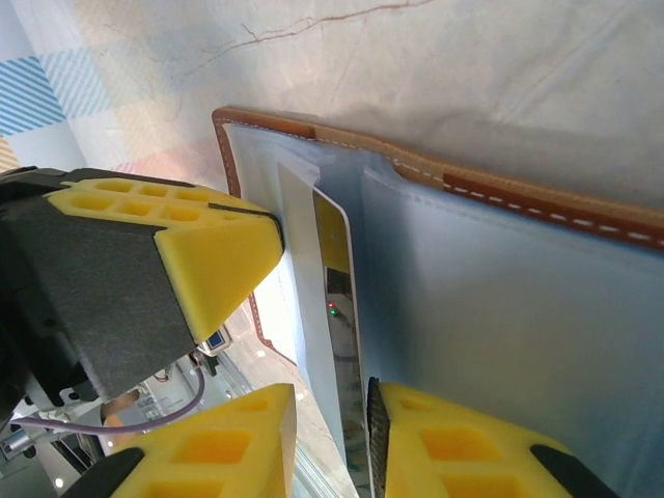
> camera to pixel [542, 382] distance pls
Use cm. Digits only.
7.1
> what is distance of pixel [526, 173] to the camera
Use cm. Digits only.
6.3
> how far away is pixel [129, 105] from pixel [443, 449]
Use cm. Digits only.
25.0
